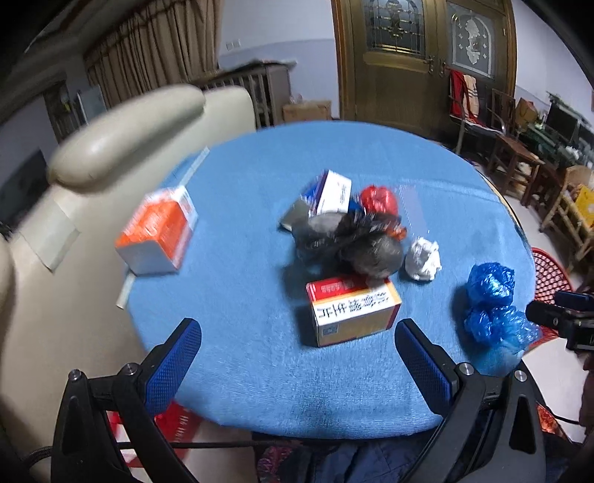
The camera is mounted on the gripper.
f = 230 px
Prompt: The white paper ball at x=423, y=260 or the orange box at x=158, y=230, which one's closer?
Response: white paper ball

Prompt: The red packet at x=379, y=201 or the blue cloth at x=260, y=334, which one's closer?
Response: blue cloth

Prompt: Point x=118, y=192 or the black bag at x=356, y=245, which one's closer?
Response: black bag at x=356, y=245

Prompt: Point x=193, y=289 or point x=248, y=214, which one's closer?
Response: point x=193, y=289

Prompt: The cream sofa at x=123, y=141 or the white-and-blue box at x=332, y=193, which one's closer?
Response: white-and-blue box

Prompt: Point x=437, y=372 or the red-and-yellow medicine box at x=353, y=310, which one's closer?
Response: point x=437, y=372

